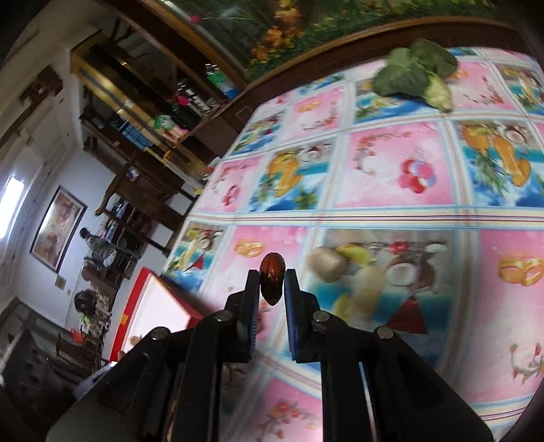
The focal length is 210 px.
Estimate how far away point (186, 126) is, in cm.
150.0
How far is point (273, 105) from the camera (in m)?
0.478
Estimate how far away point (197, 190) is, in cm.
218.5
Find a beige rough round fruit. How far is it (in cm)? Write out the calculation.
Pixel: (323, 261)
Endpoints: (316, 275), (336, 251)
Apparent span = sqrt((336 - 316)^2 + (275 - 251)^2) = 31 px
Physical span: about 2.5 cm
Distance from the camera = focal length * physical span / apparent span = 210 * 2.5 / 31 = 16.9 cm
